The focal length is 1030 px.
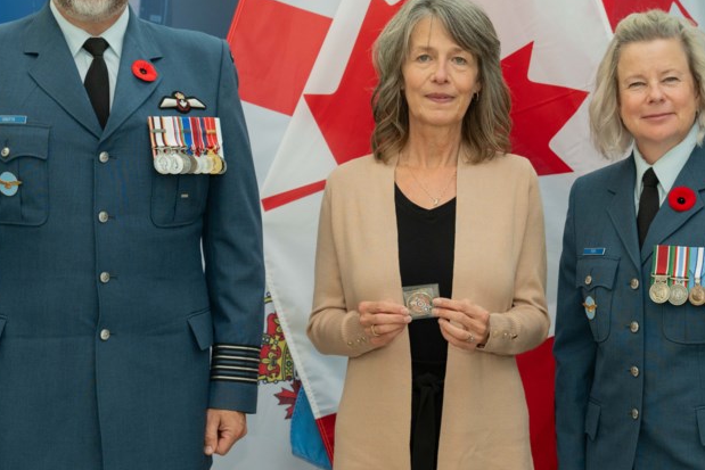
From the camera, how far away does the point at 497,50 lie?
96.8 inches

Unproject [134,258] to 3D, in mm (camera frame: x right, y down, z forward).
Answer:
(-444, 49, 2103)

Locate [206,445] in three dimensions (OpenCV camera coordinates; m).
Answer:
(-0.31, 0.45, 2.20)

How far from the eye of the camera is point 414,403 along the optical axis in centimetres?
230

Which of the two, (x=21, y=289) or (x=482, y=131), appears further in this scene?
(x=482, y=131)

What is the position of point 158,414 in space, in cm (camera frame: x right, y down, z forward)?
(-40, 37, 213)

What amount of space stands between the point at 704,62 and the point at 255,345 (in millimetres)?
1141

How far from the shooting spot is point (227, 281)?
221 cm

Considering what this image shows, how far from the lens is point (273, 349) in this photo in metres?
3.28

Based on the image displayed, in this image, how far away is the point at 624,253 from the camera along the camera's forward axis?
7.21 feet

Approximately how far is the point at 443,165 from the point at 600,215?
39 centimetres

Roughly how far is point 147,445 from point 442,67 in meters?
1.07

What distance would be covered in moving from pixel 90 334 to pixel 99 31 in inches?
25.3

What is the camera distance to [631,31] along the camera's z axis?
2.24 metres

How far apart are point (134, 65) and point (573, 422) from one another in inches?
48.9

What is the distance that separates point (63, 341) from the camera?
208 cm

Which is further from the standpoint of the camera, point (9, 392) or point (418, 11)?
point (418, 11)

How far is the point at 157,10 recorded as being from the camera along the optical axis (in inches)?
135

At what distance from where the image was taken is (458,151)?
2458mm

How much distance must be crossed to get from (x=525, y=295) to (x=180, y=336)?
78 centimetres

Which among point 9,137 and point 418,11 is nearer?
point 9,137
